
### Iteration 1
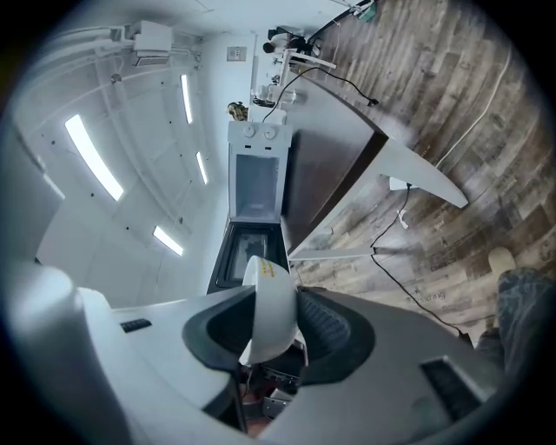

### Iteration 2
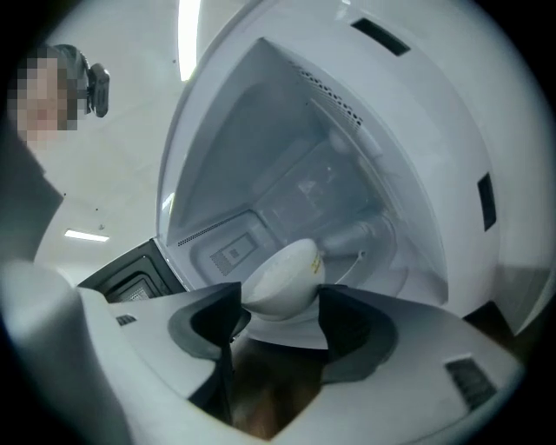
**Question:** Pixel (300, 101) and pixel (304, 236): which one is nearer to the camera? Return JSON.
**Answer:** {"result": "pixel (300, 101)"}

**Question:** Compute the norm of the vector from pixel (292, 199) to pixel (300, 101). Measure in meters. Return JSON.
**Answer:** {"result_m": 0.24}

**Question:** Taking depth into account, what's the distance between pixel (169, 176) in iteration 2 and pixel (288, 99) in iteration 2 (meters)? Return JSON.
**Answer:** {"result_m": 0.13}

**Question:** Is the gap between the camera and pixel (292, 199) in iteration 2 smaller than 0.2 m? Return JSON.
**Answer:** {"result": false}

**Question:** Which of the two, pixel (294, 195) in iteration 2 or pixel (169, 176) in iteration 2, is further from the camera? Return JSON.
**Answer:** {"result": "pixel (294, 195) in iteration 2"}

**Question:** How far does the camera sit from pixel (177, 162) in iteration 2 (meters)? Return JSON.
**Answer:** {"result_m": 0.09}

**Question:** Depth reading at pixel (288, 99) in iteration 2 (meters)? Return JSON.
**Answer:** {"result_m": 0.09}

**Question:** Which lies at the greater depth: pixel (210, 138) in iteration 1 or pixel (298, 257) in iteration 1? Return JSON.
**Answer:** {"result": "pixel (210, 138) in iteration 1"}

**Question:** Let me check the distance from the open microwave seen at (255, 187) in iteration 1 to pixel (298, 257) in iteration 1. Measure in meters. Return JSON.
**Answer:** {"result_m": 0.48}

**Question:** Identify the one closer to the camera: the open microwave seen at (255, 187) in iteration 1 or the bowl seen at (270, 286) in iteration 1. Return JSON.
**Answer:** {"result": "bowl"}

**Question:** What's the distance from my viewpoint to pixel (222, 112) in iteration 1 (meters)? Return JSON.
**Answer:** {"result_m": 3.16}

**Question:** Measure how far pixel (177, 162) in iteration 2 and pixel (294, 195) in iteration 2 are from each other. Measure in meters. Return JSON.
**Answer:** {"result_m": 0.27}

